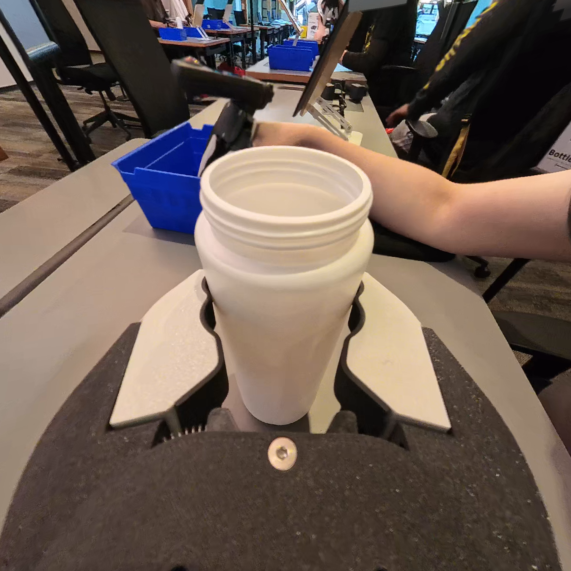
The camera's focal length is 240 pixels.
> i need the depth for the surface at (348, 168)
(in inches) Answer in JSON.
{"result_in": 3.8}
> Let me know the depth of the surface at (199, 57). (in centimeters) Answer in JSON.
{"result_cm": 326.2}
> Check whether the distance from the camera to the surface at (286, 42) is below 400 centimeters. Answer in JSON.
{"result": true}
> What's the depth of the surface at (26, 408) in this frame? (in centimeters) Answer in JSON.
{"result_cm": 20.8}
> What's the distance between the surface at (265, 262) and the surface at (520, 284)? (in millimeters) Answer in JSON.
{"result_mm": 1887}
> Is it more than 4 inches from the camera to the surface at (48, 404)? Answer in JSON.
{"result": true}
